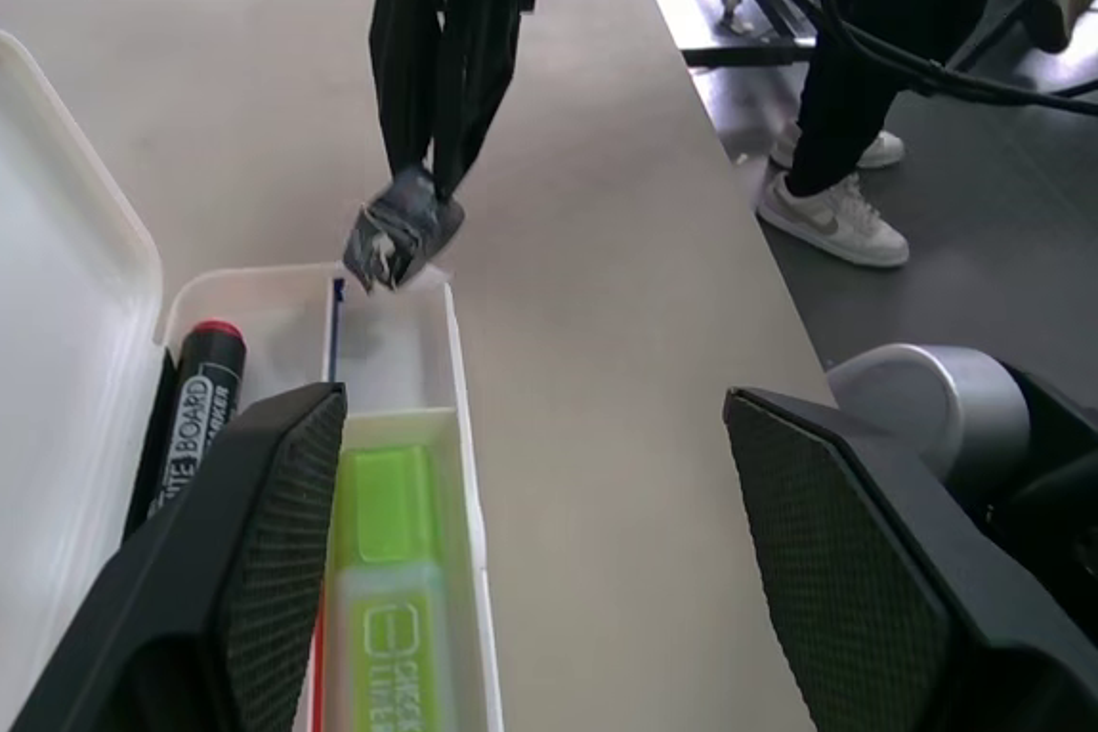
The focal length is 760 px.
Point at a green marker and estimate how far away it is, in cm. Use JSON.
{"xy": [392, 725], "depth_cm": 14.5}
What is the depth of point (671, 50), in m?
0.392
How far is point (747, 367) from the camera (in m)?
0.250
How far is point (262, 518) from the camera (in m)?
0.069
